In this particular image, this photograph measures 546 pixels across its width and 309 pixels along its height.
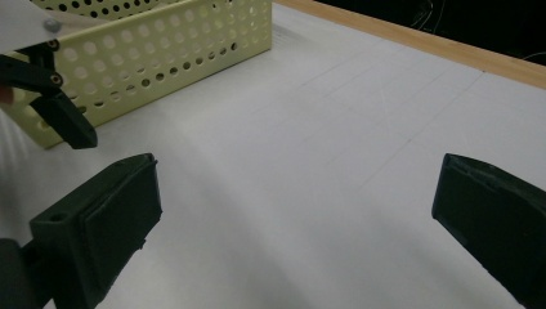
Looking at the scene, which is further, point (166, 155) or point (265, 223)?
point (166, 155)

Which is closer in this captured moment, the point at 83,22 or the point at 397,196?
the point at 397,196

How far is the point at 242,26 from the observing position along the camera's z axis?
307mm

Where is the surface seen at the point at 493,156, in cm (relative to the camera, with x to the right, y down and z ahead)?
(17.0, 0.2, 21.3)

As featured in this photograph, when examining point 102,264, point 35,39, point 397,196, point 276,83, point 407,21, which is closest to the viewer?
point 102,264

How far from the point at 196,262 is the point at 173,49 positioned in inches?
7.88

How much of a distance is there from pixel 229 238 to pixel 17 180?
7.20 inches

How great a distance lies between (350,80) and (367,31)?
0.577ft

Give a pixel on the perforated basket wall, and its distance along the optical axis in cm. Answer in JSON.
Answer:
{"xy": [160, 58], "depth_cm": 26.4}

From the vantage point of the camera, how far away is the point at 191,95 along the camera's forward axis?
0.290 meters

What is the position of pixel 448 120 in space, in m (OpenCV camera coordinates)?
(0.155, -0.030, 0.244)

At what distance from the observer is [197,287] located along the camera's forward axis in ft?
0.506

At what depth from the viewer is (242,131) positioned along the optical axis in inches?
9.69

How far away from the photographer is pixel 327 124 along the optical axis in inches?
9.76

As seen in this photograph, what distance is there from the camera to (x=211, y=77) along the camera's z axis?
12.33 inches

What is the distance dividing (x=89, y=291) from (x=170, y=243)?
12.1 cm

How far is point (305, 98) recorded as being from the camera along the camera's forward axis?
0.277m

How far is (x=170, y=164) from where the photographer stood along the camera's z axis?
0.732ft
